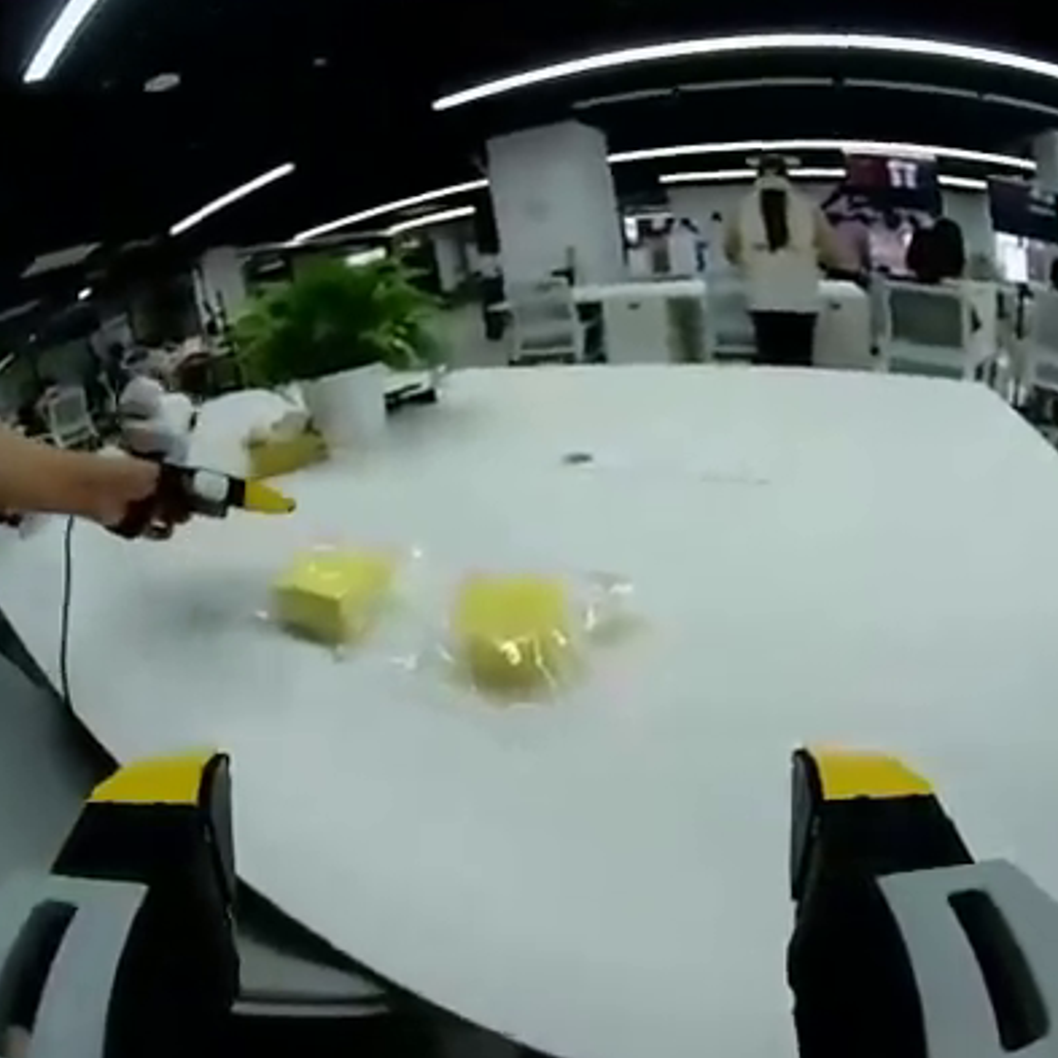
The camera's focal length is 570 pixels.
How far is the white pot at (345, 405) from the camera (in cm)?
96.8
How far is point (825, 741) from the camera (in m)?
0.264
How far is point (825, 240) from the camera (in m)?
2.228
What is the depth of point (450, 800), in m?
0.278
